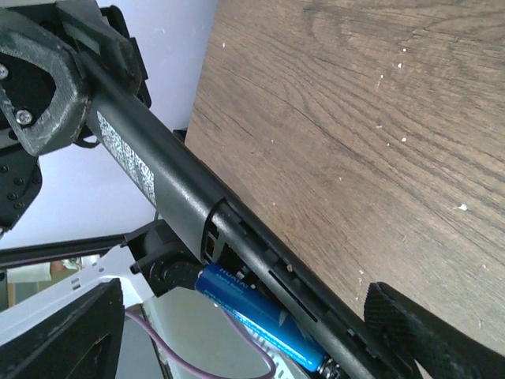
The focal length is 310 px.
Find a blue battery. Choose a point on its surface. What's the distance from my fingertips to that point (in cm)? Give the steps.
Where the fingertips would meet: pixel (256, 300), depth ≈ 9.5 cm
Blue battery: pixel (242, 302), depth ≈ 8.3 cm
Ahead = object depth − fingertip depth = 8.3 − 9.5 = -1.2 cm
Right of the fingertips ≈ -0.4 cm
Down from the fingertips ≈ -0.4 cm
Straight-line distance = √(ahead² + right² + down²) = √((-1.2)² + (-0.4)² + (-0.4)²) = 1.3 cm
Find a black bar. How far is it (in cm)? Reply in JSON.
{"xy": [34, 254], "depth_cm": 63.5}
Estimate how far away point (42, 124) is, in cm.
14.0
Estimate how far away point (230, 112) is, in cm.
46.4
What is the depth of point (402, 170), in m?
0.26
